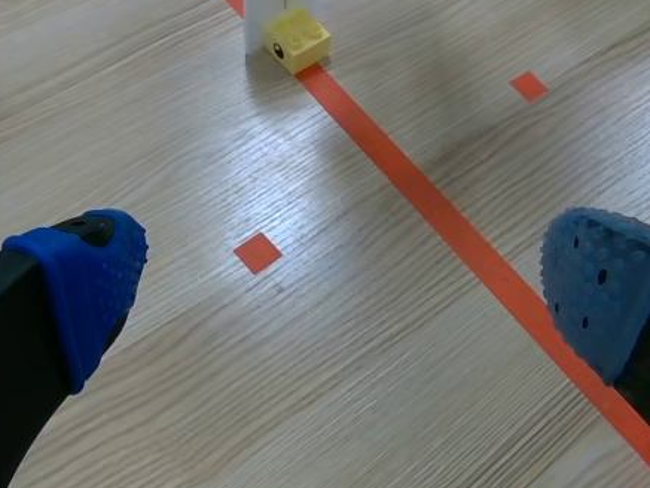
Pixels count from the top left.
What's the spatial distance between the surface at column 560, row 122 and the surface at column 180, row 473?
approx 302 millimeters
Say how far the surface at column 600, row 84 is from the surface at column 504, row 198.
It comes to 117 millimeters.
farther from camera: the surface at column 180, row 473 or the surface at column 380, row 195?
The surface at column 380, row 195 sits farther back.
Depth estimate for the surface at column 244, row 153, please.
353 millimeters or so.
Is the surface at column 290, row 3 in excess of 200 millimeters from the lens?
Yes
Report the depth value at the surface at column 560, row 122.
I'd estimate 375 millimeters.
